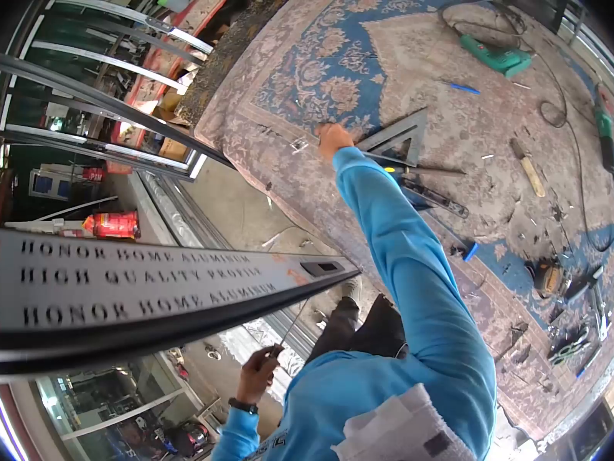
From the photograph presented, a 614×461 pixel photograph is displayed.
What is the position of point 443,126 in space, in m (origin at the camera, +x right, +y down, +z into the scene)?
(0.352, -0.272, 0.494)

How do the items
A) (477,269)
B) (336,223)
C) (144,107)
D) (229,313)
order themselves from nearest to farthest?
(229,313) < (477,269) < (336,223) < (144,107)

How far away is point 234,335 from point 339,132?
1.740m

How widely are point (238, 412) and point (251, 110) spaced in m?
0.896

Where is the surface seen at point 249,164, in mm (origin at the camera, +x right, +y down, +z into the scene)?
(-187, -217, 743)

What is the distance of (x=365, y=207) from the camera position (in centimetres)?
40.8

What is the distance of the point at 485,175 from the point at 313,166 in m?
0.468

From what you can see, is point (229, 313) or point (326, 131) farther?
point (326, 131)

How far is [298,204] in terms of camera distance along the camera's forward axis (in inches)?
26.33

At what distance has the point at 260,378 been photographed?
1.471 feet

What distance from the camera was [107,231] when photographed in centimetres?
203.9

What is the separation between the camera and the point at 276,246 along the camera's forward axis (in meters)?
1.562

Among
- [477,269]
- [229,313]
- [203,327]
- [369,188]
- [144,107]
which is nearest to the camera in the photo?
[203,327]

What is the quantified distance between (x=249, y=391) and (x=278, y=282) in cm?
39.0

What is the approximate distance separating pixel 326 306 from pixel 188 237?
1.391m

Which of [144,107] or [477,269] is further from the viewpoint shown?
[144,107]

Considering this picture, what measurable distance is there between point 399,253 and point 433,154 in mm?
351

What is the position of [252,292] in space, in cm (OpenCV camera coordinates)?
(-3.8, 4.3, 15.8)

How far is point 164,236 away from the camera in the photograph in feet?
6.693

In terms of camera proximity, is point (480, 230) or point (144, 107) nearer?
point (480, 230)

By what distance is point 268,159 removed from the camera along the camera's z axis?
0.711 m

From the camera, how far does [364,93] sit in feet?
1.897

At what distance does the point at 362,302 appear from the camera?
1292mm
